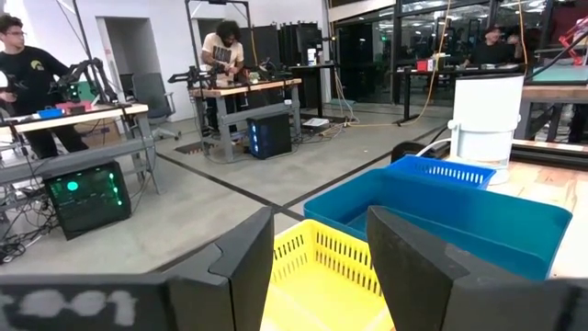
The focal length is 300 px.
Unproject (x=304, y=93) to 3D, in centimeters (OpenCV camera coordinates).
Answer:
(14.4, -128.0, 502.6)

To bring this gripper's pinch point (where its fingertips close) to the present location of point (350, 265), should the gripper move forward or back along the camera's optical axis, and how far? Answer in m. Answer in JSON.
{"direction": "forward", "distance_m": 0.212}

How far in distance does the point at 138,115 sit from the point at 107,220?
2.919ft

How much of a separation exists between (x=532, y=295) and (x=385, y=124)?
4493 millimetres

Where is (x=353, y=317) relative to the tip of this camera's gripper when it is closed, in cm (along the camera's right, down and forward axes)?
(4.5, 12.4, 17.5)

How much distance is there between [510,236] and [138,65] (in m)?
5.887

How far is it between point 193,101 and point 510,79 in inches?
139.64

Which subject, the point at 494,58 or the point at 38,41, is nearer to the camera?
the point at 494,58

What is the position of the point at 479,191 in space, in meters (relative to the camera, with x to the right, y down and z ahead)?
(0.240, 0.029, 0.388)

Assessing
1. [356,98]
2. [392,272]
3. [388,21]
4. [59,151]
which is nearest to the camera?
[392,272]

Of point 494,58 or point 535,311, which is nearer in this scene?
point 535,311

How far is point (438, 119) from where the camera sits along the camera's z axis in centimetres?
429.4

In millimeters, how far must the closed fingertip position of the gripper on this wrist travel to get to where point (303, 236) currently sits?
245

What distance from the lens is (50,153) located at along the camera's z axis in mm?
2465

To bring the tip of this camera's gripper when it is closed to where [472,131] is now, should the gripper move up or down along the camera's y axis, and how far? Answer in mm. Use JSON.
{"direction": "up", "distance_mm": 85}

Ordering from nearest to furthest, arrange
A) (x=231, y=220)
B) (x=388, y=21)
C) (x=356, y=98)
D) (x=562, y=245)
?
(x=562, y=245), (x=231, y=220), (x=388, y=21), (x=356, y=98)

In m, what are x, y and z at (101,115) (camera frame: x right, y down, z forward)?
(-1.531, -0.424, 2.321)

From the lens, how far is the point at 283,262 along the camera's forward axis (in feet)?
1.095

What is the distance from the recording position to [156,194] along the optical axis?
2.798m

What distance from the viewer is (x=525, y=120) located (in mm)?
1652

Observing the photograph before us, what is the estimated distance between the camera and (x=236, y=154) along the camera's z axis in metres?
3.726

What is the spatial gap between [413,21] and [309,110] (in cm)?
208.1

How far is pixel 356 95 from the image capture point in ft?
18.421

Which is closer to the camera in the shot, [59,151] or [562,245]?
[562,245]

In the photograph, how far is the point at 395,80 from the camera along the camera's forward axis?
509.5 centimetres

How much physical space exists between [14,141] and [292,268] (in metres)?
2.759

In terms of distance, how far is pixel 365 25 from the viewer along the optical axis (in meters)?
5.043
